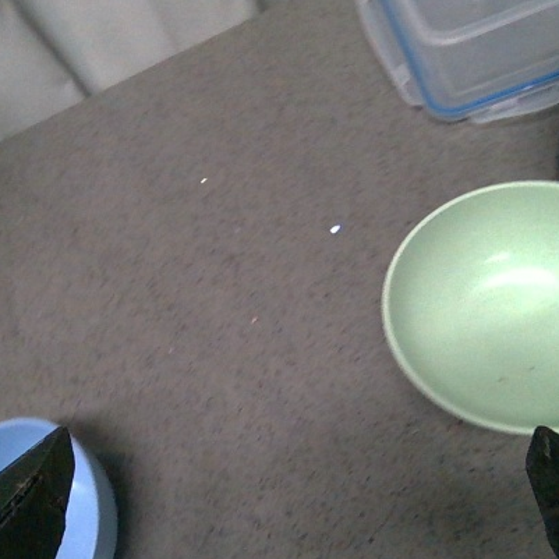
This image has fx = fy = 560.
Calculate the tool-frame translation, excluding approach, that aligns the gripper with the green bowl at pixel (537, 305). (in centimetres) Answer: right: 15.3, then down: 7.8
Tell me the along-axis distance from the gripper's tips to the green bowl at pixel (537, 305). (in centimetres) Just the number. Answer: 19.1
